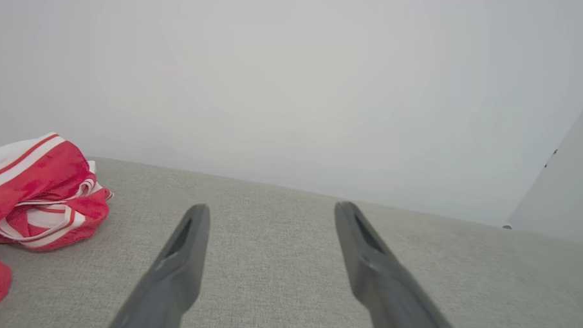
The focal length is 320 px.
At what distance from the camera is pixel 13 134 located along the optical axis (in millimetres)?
528

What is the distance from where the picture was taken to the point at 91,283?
0.241 meters

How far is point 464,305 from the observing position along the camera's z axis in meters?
0.301

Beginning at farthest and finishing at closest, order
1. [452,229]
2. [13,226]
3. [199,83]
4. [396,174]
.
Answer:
[396,174] > [199,83] > [452,229] > [13,226]

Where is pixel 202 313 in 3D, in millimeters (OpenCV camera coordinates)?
(-69, 116, 241)

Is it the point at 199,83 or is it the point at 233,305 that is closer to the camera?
the point at 233,305

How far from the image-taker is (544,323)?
12.03 inches

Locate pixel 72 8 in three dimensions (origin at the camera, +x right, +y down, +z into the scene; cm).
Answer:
(-33.6, -23.9, 45.8)

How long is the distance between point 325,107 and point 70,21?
44.1 centimetres

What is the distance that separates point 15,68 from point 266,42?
1.369 ft

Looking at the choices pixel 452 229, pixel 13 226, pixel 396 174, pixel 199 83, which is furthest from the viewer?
pixel 396 174

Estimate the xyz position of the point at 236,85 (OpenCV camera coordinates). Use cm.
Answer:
(-9.6, -13.6, 54.5)

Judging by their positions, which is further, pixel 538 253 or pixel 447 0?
pixel 447 0

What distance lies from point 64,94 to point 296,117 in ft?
1.325

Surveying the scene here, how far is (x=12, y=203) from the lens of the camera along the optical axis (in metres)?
0.250

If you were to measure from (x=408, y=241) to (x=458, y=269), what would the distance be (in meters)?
0.057

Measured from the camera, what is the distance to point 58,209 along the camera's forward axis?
26.8 centimetres

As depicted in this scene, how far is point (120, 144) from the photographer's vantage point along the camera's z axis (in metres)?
0.560

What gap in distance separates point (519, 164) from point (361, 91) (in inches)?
16.80

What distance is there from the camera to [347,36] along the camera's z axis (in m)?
0.539

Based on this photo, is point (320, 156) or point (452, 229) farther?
point (320, 156)

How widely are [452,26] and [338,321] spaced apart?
1.762ft

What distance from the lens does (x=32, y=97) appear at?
1.662 feet
